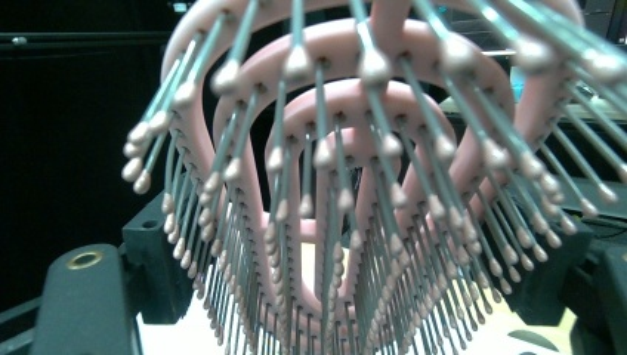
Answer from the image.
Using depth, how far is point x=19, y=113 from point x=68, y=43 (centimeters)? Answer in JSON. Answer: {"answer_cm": 23.2}
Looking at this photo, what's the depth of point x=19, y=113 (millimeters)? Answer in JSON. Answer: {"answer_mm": 831}
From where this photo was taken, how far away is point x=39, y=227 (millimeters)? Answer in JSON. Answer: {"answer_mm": 916}
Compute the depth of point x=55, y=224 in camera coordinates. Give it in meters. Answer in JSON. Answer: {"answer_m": 0.958}
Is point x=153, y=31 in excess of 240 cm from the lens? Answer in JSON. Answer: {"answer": false}
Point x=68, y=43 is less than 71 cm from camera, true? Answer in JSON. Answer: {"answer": false}
